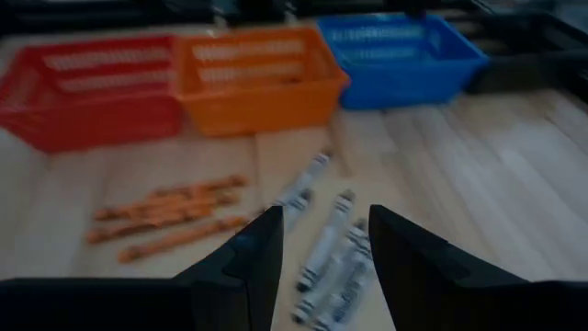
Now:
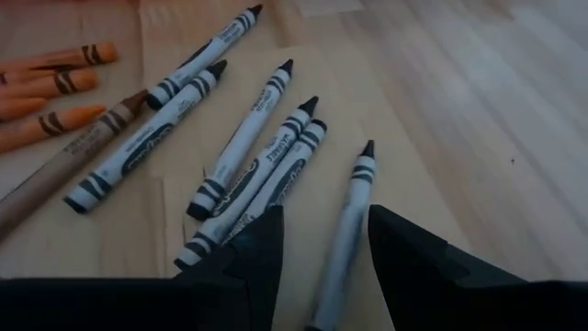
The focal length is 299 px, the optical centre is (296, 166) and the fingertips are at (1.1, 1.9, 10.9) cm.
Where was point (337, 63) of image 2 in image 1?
[380, 193]
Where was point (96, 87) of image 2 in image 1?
[238, 202]
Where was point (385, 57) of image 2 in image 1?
[411, 189]
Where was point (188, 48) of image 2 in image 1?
[287, 177]
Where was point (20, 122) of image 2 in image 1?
[201, 221]
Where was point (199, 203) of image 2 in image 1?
[304, 283]
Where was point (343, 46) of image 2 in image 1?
[383, 179]
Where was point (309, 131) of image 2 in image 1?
[363, 245]
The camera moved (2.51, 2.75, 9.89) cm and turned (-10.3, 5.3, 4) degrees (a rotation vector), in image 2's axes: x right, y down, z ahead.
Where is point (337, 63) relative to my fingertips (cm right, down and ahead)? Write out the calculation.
Same point in image 1: (380, 193)
Lens distortion: small
Without the rotation = (380, 193) rotated by (10.3, -5.3, -4) degrees = (351, 134)
Parallax in y = 134 - 63 = 71 px
Pixels from centre = 134 - 166 = -32 px
Depth = (focal length * move down - pixels from centre * move ahead) / parallax = (299 * 2.75 - (-32) * 9.89) / 71 = (822.25 - (-316.48)) / 71 = 1138.73 / 71 = 16.0 cm
Right of the camera = (x - centre x) * depth / focal length = (337 - 296) * 16.0 / 299 = 2.2 cm
Down from the camera = (y - centre y) * depth / focal length = (63 - 166) * 16.0 / 299 = -5.5 cm
Offset = (right, down, depth) - fingertips = (2.2, -5.5, 16.0) - (1.1, 1.9, 10.9) = (1.1, -7.4, 5.1) cm
Would closing now pinch that exact spot? no
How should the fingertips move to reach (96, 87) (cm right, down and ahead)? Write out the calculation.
Same point in image 1: (238, 202)
Lens distortion: small
Without the rotation = (238, 202) rotated by (10.3, -5.3, -4) degrees = (210, 153)
Parallax in x = 210 - 96 = 114 px
Pixels from centre = 210 - 296 = -86 px
Depth = (focal length * move right - pixels from centre * move ahead) / parallax = (299 * 2.51 - (-86) * 9.89) / 114 = (750.49 - (-850.54)) / 114 = 1601.03 / 114 = 14.0 cm
Right of the camera = (x - centre x) * depth / focal length = (96 - 296) * 14.0 / 299 = -9.4 cm
Down from the camera = (y - centre y) * depth / focal length = (87 - 166) * 14.0 / 299 = -3.7 cm
Offset = (right, down, depth) - fingertips = (-9.4, -3.7, 14.0) - (1.1, 1.9, 10.9) = (-10.5, -5.6, 3.1) cm
Would closing now pinch that exact spot? no
